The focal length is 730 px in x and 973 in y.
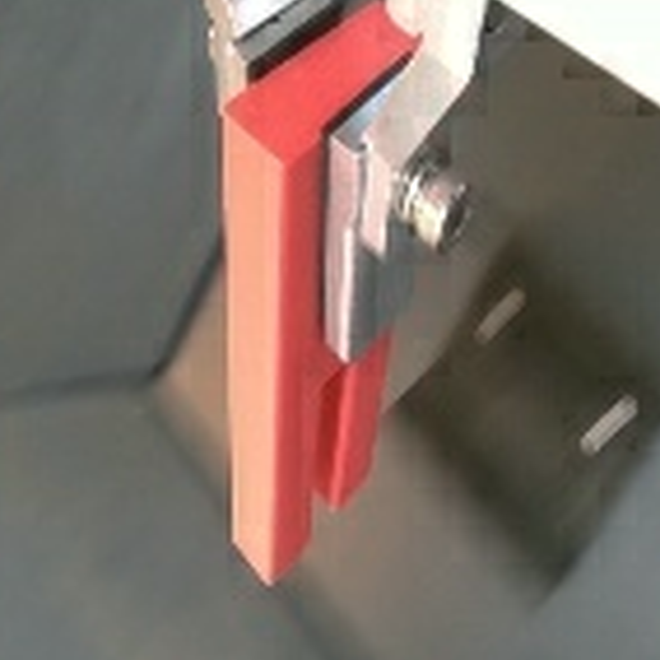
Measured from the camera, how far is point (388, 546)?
0.47 metres

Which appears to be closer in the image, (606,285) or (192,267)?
(606,285)

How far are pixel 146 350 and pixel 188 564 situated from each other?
0.13m

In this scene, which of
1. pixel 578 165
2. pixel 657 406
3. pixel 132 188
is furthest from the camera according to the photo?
pixel 132 188

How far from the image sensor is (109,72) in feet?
1.61

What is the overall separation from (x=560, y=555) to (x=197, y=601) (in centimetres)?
23.5

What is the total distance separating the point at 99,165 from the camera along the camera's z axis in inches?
19.94

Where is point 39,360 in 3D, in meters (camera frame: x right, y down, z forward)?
(-0.222, 0.017, 0.543)

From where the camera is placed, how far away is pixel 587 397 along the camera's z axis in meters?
0.41

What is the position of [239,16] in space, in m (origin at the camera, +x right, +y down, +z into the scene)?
(-0.016, -0.040, 0.127)

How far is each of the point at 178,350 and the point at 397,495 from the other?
0.20 metres

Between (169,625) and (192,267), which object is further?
(192,267)

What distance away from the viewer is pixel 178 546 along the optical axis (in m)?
0.50

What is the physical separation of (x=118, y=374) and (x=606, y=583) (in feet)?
1.19

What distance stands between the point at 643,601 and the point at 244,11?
36.0cm

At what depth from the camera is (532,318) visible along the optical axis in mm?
426

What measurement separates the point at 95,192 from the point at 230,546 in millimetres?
210

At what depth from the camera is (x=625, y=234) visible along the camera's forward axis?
1.354 feet

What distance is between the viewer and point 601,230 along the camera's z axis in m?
0.42

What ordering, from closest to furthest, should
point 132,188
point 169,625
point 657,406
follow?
1. point 657,406
2. point 169,625
3. point 132,188

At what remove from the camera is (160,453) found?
0.54m

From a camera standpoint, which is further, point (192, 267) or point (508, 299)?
point (192, 267)

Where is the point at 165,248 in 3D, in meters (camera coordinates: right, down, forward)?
(-0.121, -0.044, 0.529)
